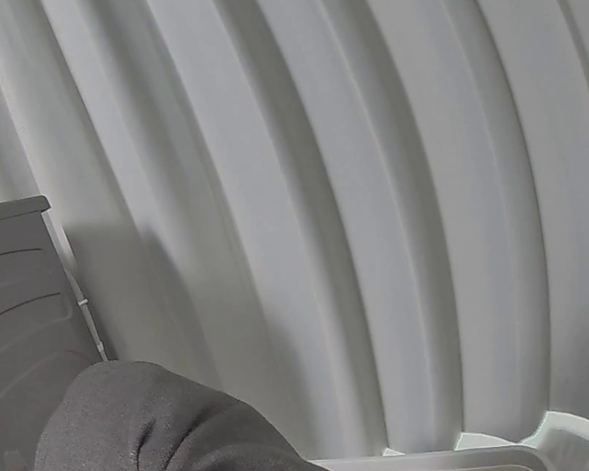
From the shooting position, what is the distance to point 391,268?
2.419 ft

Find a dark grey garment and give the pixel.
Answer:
[205,447]

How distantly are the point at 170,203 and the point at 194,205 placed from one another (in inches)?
2.05

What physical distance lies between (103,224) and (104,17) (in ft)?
1.457

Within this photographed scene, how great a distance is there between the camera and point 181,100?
0.743m

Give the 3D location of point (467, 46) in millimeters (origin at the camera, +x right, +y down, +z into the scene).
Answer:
(316, -322, 653)

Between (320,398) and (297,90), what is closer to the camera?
(297,90)

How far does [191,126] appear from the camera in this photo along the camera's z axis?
0.754 metres

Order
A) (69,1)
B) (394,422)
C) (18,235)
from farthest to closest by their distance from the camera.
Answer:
1. (394,422)
2. (69,1)
3. (18,235)

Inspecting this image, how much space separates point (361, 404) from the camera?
0.795m

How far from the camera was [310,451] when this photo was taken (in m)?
0.876

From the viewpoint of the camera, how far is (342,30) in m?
0.642

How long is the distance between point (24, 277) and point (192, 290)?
332mm

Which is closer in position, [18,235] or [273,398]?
[18,235]

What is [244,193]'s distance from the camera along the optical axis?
758mm

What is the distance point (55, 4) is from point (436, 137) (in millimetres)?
814

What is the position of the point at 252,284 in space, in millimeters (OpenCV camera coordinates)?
(-89, 104, 824)

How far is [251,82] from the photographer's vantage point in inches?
25.54
